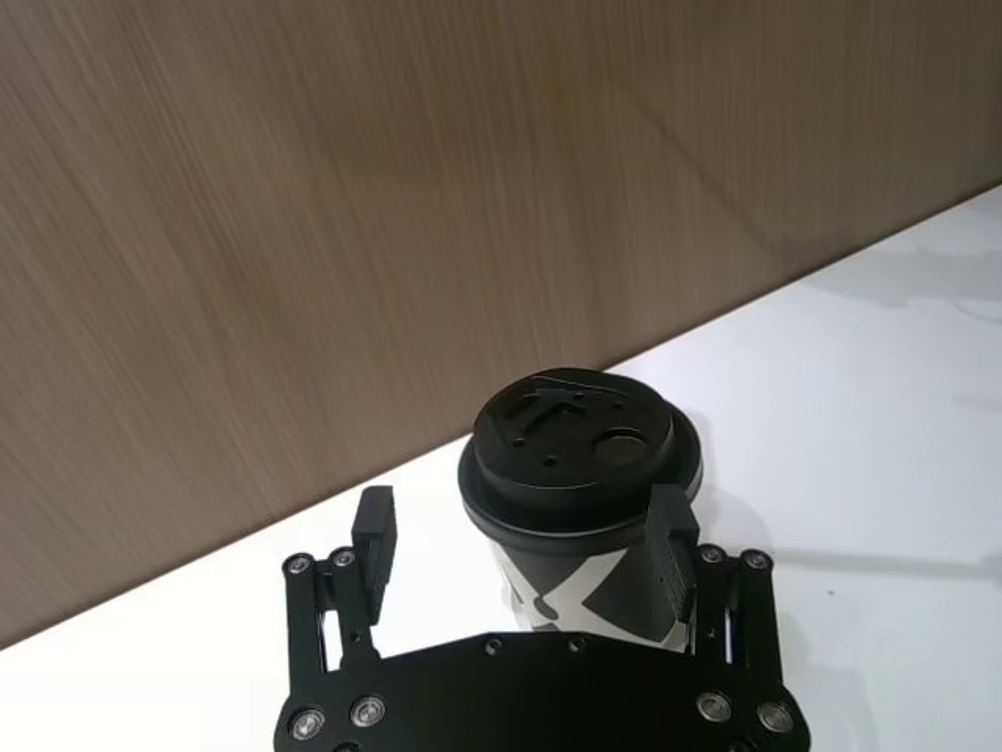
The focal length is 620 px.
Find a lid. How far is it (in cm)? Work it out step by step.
Pixel: (569, 450)
Opposite edges: (461, 461), (700, 461)
Size in the image = 700 − 461 = 239 px
True size ≈ 8.6 cm
Depth = focal length × true size / size in the image = 620 × 8.6 / 239 = 22.3 cm
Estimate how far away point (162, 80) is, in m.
0.275
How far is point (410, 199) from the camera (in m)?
0.348
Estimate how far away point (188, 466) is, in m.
0.350
